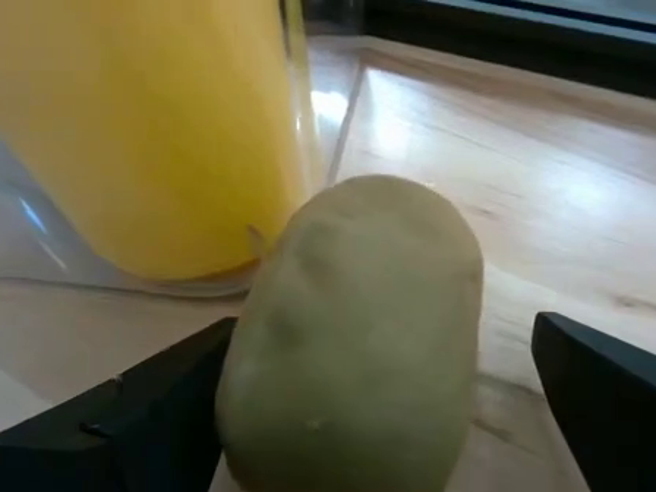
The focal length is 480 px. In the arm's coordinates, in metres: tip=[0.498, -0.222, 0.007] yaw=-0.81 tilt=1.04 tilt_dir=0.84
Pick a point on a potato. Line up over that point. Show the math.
Potato: pixel (356, 344)
Where the gripper would land: (402, 344)
Offset right in the image ~ -0.007 m
Offset up in the image ~ -0.016 m
Image right, in the arm's axes = (cos(yaw), sin(yaw)) = (cos(-0.81), sin(-0.81)) = (0.689, -0.724)
Image up, in the arm's axes = (-sin(yaw), cos(yaw)) = (0.724, 0.689)
Move = offset right * image right + offset up * image up = -0.007 * (0.689, -0.724) + (-0.016) * (0.724, 0.689) = (-0.016, -0.006) m
Target = tip + move = (0.498, -0.222) + (-0.016, -0.006) = (0.482, -0.228) m
Length of the move = sqrt((-0.016)**2 + (-0.006)**2) = 0.017 m
Lined up before moving (within 0.02 m)? 0.017 < 0.02, so yes
